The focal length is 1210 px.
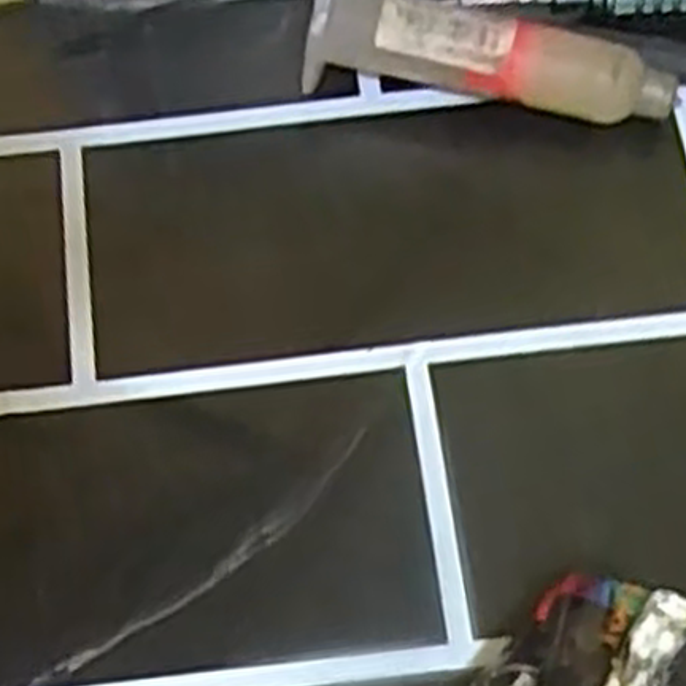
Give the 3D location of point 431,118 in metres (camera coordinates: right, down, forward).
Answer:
(0.022, -0.055, 0.311)

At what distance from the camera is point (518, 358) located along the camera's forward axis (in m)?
0.279

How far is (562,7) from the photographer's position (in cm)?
31.8

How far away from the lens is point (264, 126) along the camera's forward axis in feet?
1.017

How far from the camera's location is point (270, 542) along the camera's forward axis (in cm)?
25.7

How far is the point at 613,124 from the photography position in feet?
0.998

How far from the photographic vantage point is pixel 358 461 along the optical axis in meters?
0.267

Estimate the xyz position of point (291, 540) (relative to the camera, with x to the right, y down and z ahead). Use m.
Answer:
(-0.011, 0.043, 0.257)

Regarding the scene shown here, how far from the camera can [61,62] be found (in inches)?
12.39

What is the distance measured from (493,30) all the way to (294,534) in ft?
0.414

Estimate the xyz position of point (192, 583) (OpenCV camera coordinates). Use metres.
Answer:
(-0.032, 0.051, 0.251)

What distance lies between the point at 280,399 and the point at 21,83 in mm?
107

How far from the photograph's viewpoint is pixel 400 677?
0.243 metres

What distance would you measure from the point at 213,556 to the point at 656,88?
152mm

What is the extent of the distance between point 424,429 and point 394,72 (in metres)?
0.091

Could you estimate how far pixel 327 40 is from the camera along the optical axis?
30.1 centimetres
